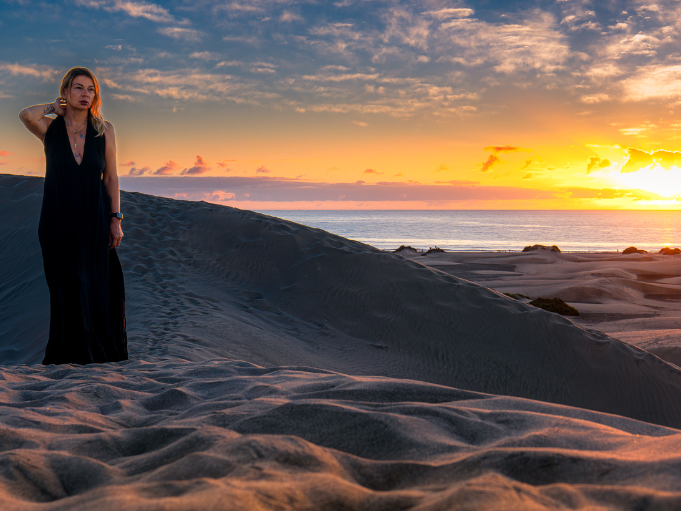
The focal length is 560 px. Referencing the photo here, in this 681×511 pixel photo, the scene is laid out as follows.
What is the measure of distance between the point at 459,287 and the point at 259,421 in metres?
5.21

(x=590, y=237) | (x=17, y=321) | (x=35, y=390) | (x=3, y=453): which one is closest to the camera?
(x=3, y=453)

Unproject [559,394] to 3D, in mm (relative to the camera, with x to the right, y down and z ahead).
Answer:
(2197, 1399, 5359)

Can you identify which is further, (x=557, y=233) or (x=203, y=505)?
(x=557, y=233)

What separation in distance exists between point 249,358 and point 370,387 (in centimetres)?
278

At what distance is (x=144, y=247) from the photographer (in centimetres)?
823

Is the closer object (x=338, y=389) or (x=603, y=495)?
(x=603, y=495)

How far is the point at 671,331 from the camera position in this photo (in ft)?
28.2

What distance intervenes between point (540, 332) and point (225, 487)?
5299mm

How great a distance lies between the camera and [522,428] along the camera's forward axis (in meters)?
1.95

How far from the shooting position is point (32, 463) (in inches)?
71.1

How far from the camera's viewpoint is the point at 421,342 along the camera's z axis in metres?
6.31

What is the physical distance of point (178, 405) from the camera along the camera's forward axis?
8.88 feet

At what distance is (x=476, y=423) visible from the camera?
204 centimetres

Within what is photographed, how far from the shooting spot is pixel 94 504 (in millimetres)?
1429

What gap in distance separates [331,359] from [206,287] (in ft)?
7.48

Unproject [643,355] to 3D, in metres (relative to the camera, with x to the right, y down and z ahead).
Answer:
(3.15, 1.05, 5.48)

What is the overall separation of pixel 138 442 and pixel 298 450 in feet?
2.20

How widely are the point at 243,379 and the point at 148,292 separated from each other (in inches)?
161

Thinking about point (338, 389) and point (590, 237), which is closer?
point (338, 389)

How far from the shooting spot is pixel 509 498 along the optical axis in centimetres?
130

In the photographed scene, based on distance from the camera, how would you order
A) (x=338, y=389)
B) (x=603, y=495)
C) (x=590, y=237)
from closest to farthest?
(x=603, y=495) < (x=338, y=389) < (x=590, y=237)

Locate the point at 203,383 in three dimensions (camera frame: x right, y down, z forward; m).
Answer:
(-0.74, 0.70, 3.12)
